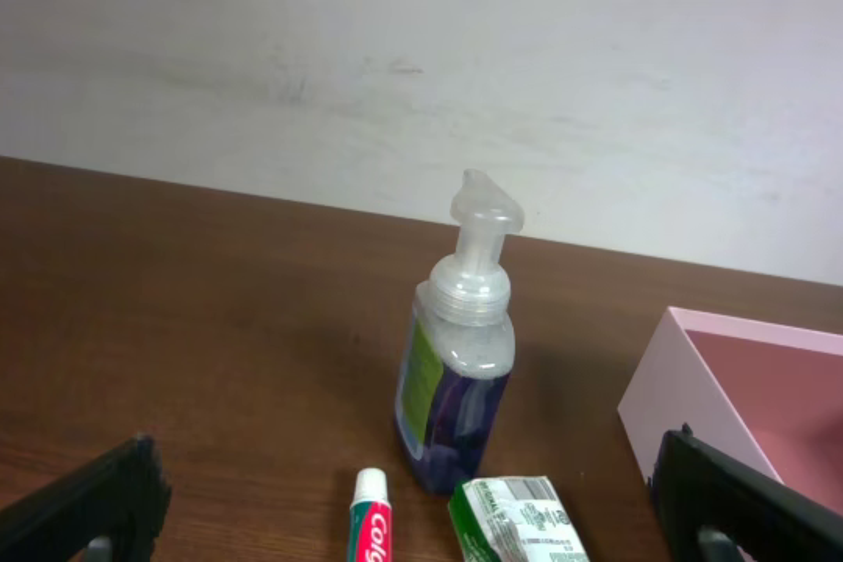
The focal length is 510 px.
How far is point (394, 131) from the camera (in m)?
0.580
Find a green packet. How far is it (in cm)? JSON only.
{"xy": [514, 528], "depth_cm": 23.7}
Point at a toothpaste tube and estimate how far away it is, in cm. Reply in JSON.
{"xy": [369, 508], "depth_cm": 25.0}
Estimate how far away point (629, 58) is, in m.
0.530
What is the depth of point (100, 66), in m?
0.561
